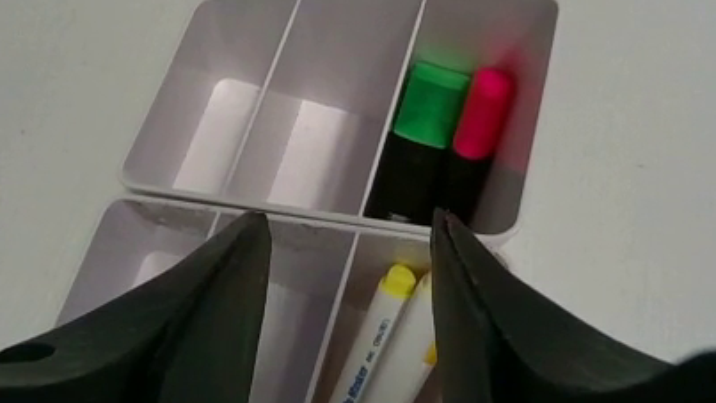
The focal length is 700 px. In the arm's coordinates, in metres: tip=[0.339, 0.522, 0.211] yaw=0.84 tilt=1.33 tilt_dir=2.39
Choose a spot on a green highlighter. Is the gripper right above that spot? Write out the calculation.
Green highlighter: pixel (404, 190)
Where the gripper would land: (330, 308)
Gap right in the image: about 0.032 m
Gap up in the image: about 0.065 m
Image right, in the arm's axes = (cos(yaw), sin(yaw)) = (cos(0.84), sin(0.84)) = (0.667, 0.745)
Image up, in the arm's axes = (-sin(yaw), cos(yaw)) = (-0.745, 0.667)
Move = gap right * image right + gap up * image up = 0.032 * (0.667, 0.745) + 0.065 * (-0.745, 0.667) = (-0.027, 0.067) m
Target = tip + move = (0.339, 0.522) + (-0.027, 0.067) = (0.312, 0.589) m
Distance to move = sqrt((-0.027)^2 + 0.067^2) = 0.072 m
Lined up (within 0.02 m)? 0.072 >= 0.02, so no
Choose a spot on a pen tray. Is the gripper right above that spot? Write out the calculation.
Pen tray: pixel (313, 107)
Where the gripper would land: (330, 308)
Gap right in the image: about -0.009 m
Gap up in the image: about 0.129 m
Image right, in the arm's axes = (cos(yaw), sin(yaw)) = (cos(0.84), sin(0.84)) = (0.667, 0.745)
Image up, in the arm's axes = (-sin(yaw), cos(yaw)) = (-0.745, 0.667)
Move = gap right * image right + gap up * image up = -0.009 * (0.667, 0.745) + 0.129 * (-0.745, 0.667) = (-0.102, 0.079) m
Target = tip + move = (0.339, 0.522) + (-0.102, 0.079) = (0.237, 0.601) m
Distance to move = sqrt((-0.102)^2 + 0.079^2) = 0.129 m
Lined up (within 0.02 m)? 0.129 >= 0.02, so no
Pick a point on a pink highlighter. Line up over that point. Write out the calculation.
Pink highlighter: pixel (487, 107)
Where the gripper would land: (330, 308)
Gap right in the image: about 0.059 m
Gap up in the image: about 0.087 m
Image right, in the arm's axes = (cos(yaw), sin(yaw)) = (cos(0.84), sin(0.84)) = (0.667, 0.745)
Image up, in the arm's axes = (-sin(yaw), cos(yaw)) = (-0.745, 0.667)
Move = gap right * image right + gap up * image up = 0.059 * (0.667, 0.745) + 0.087 * (-0.745, 0.667) = (-0.025, 0.102) m
Target = tip + move = (0.339, 0.522) + (-0.025, 0.102) = (0.314, 0.624) m
Distance to move = sqrt((-0.025)^2 + 0.102^2) = 0.105 m
Lined up already (within 0.02 m)? 0.105 >= 0.02, so no
